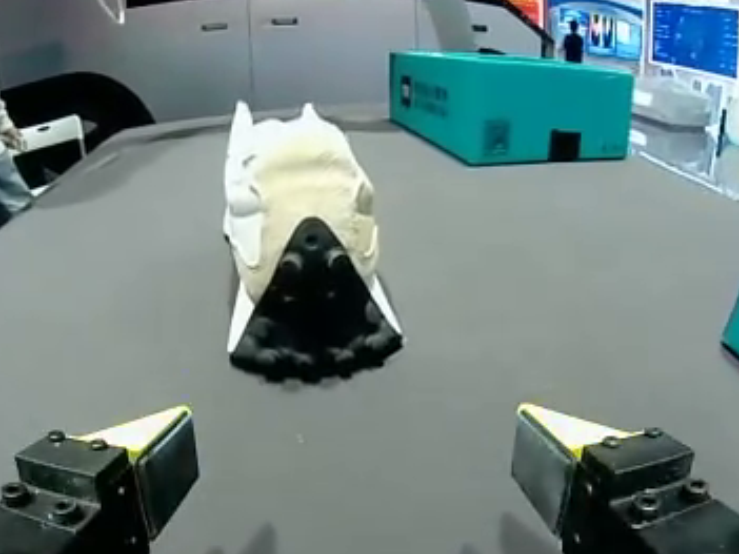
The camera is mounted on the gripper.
Prompt: need distance the surface at column 196, row 1 to the shoe at pixel column 300, row 245
Response: Around 268.7 cm.

Prompt: need distance the surface at column 601, row 205 to the surface at column 377, row 76
Response: Around 247.8 cm.

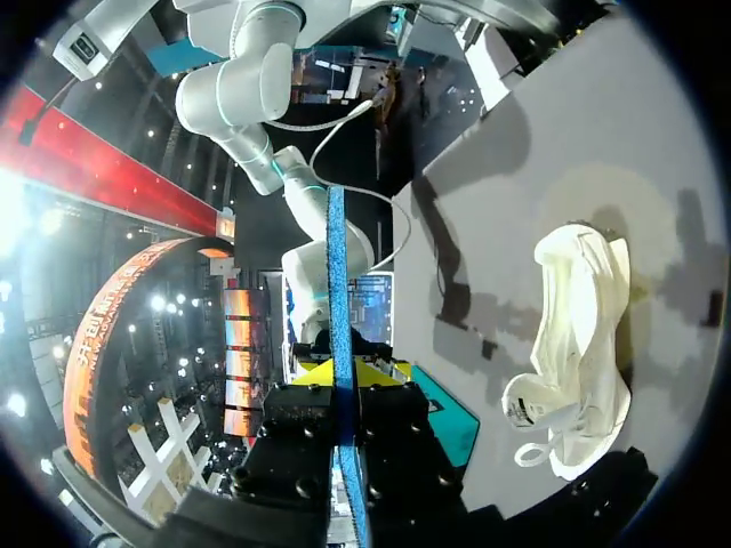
Prompt: need distance the surface at column 176, row 331 to the insole at pixel column 336, row 285
Response: Around 626.1 cm.

Prompt: need distance the surface at column 320, row 107 to the surface at column 466, row 93
Response: Around 173.0 cm.

